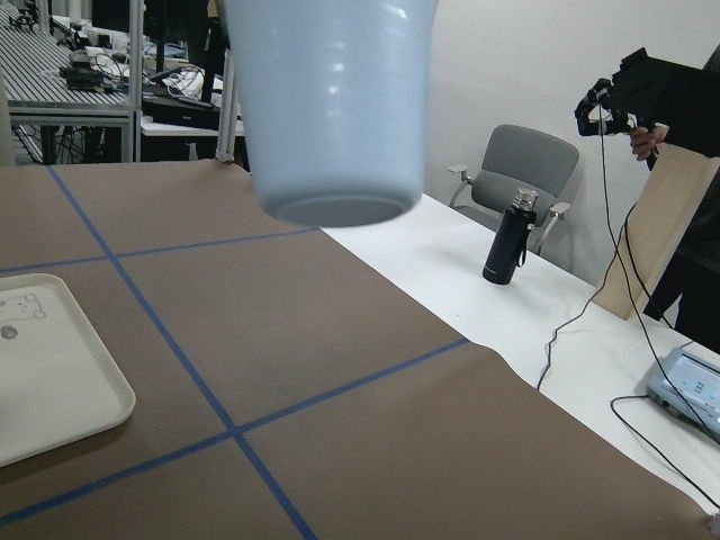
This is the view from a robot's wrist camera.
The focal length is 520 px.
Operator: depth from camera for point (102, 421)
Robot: The depth is 53.6 cm.
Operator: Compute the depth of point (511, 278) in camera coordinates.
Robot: It's about 125.1 cm away.
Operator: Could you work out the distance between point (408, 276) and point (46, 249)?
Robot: Straight line: 74.3 cm.
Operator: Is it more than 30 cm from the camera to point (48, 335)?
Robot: yes
